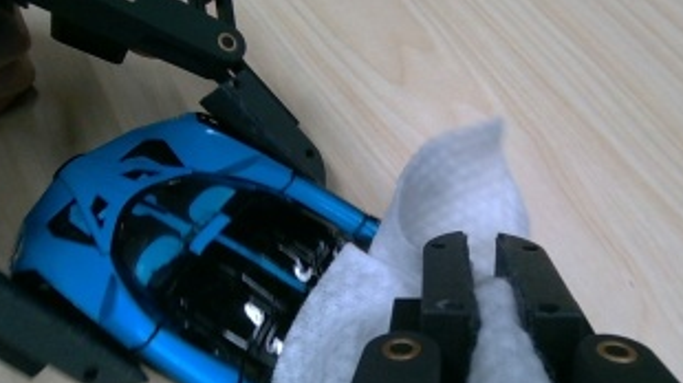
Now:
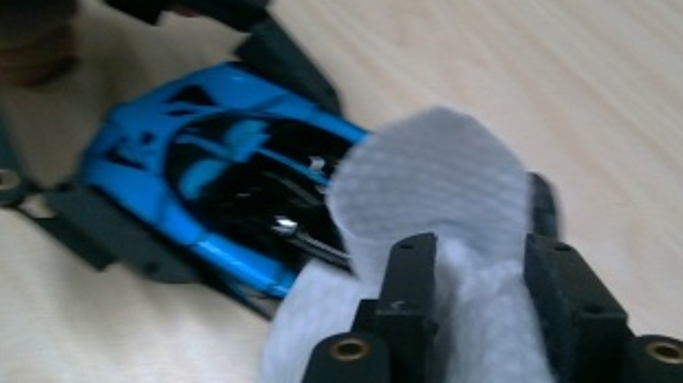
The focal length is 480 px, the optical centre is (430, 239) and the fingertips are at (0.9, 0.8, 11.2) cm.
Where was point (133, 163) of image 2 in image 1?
[81, 236]
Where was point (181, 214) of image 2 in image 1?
[132, 306]
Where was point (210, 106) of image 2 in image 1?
[174, 167]
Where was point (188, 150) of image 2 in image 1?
[144, 224]
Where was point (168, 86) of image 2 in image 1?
[130, 137]
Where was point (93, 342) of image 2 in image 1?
out of view
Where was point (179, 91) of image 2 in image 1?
[140, 146]
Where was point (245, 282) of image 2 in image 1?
out of view
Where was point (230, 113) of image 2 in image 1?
[196, 177]
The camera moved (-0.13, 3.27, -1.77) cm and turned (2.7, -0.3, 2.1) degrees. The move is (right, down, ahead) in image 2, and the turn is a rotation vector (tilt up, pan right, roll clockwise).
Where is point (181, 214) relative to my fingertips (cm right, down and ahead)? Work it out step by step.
Same point in image 1: (132, 306)
Lens distortion: small
With the camera's turn undone = (132, 306) rotated by (-2.7, 0.3, -2.1) degrees = (136, 340)
Parallax in y = 340 − 214 = 126 px
Pixels from centre = 340 − 239 = 101 px
Depth = (focal length × move down − pixels from centre × move ahead) ÷ parallax = (480 × 3.27 − 101 × (-1.77)) ÷ 126 = (1569.6 − (-178.77)) ÷ 126 = 1748.37 ÷ 126 = 13.9 cm
Right of the camera = (x − centre x) × depth ÷ focal length = (181 − 430) × 13.9 ÷ 480 = -7.2 cm
Down from the camera = (y − centre y) × depth ÷ focal length = (214 − 239) × 13.9 ÷ 480 = -0.7 cm
From the fingertips = (right, down, depth) − fingertips = (-7.2, -0.7, 13.9) − (0.9, 0.8, 11.2) = (-8.1, -1.5, 2.7) cm
Would closing now pinch that exact spot? no
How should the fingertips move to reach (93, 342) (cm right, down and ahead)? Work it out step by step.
Same point in image 1: out of view, so can't triangulate
Depth by eye ≈ 13.7 cm
Right of the camera = (x − centre x) × depth ÷ focal length = (93 − 430) × 13.7 ÷ 480 = -9.6 cm
Down from the camera = (y − centre y) × depth ÷ focal length = (342 − 239) × 13.7 ÷ 480 = 2.9 cm
From the fingertips = (right, down, depth) − fingertips = (-9.6, 2.9, 13.7) − (0.9, 0.8, 11.2) = (-10.5, 2.1, 2.5) cm
Would closing now pinch that exact spot? no
